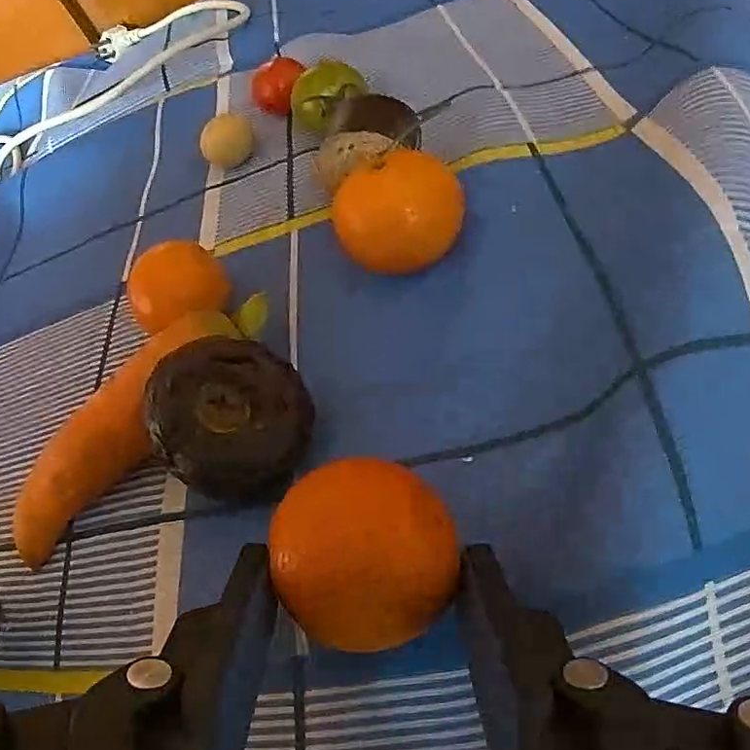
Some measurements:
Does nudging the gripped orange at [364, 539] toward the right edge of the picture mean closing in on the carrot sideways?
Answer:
No
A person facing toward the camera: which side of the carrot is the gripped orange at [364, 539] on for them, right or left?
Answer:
Left
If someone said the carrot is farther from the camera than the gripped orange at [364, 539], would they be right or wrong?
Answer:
Right
